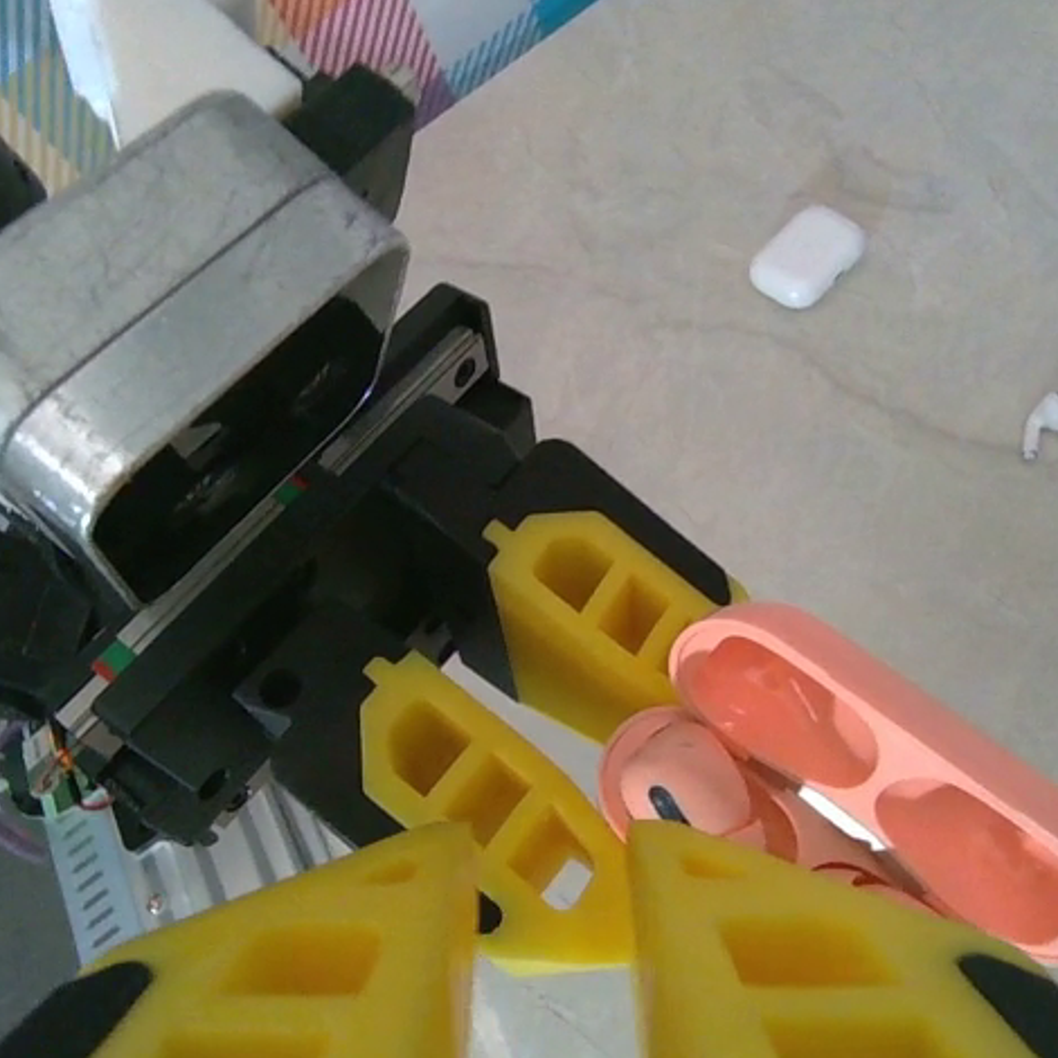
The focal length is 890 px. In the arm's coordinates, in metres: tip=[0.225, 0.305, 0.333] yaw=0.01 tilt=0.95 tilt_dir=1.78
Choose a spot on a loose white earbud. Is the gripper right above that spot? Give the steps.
Loose white earbud: pixel (1045, 422)
Where the gripper would land: (607, 890)
Error right in the image ≈ 0.161 m
Error up in the image ≈ 0.219 m
Image right, in the arm's axes = (cos(yaw), sin(yaw)) = (cos(0.01), sin(0.01)) = (1.000, 0.010)
Image up, in the arm's axes = (-sin(yaw), cos(yaw)) = (-0.010, 1.000)
Move = error right × image right + error up × image up = 0.161 × (1.000, 0.010) + 0.219 × (-0.010, 1.000) = (0.159, 0.221) m
Target = tip + move = (0.225, 0.305) + (0.159, 0.221) = (0.384, 0.526) m
Distance to move = √(0.159² + 0.221²) = 0.272 m
Lined up (within 0.02 m)? 0.272 ≥ 0.02, so no
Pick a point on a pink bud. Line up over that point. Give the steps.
Pink bud: pixel (680, 784)
Where the gripper would land: (607, 890)
Error right in the image ≈ 0.012 m
Error up in the image ≈ 0.012 m
Image right, in the arm's axes = (cos(yaw), sin(yaw)) = (cos(0.01), sin(0.01)) = (1.000, 0.010)
Image up, in the arm's axes = (-sin(yaw), cos(yaw)) = (-0.010, 1.000)
Move = error right × image right + error up × image up = 0.012 × (1.000, 0.010) + 0.012 × (-0.010, 1.000) = (0.012, 0.012) m
Target = tip + move = (0.225, 0.305) + (0.012, 0.012) = (0.237, 0.317) m
Distance to move = √(0.012² + 0.012²) = 0.017 m
Lined up before moving (within 0.02 m)? 0.017 < 0.02, so yes
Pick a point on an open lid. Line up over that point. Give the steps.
Open lid: pixel (928, 791)
Where the gripper would land: (607, 890)
Error right in the image ≈ 0.042 m
Error up in the image ≈ 0.010 m
Image right, in the arm's axes = (cos(yaw), sin(yaw)) = (cos(0.01), sin(0.01)) = (1.000, 0.010)
Image up, in the arm's axes = (-sin(yaw), cos(yaw)) = (-0.010, 1.000)
Move = error right × image right + error up × image up = 0.042 × (1.000, 0.010) + 0.010 × (-0.010, 1.000) = (0.042, 0.010) m
Target = tip + move = (0.225, 0.305) + (0.042, 0.010) = (0.267, 0.315) m
Distance to move = √(0.042² + 0.010²) = 0.043 m
Lined up before moving (within 0.02 m)? 0.043 ≥ 0.02, so no
